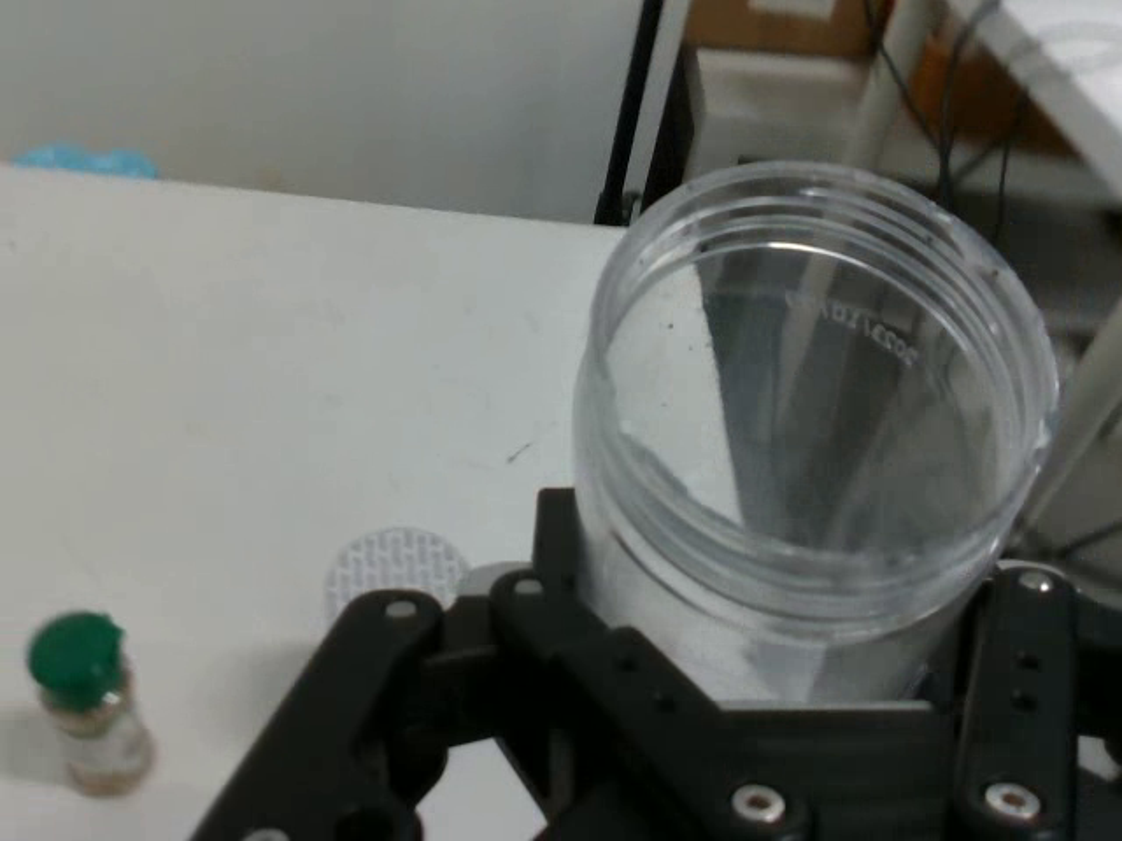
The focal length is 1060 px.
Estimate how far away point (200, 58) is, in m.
1.110
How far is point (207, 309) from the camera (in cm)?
73.6
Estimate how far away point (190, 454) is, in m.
0.645
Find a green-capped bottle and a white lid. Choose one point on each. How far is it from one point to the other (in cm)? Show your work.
Green-capped bottle: at (90, 698), depth ~ 44.3 cm
White lid: at (398, 573), depth ~ 46.4 cm
Difference across the image ~ 13.3 cm
Depth difference = 46.4 - 44.3 = 2.1 cm
Distance = sqrt(difference across the image**2 + depth difference**2) = sqrt(13.3**2 + 2.1**2) = 13.5 cm
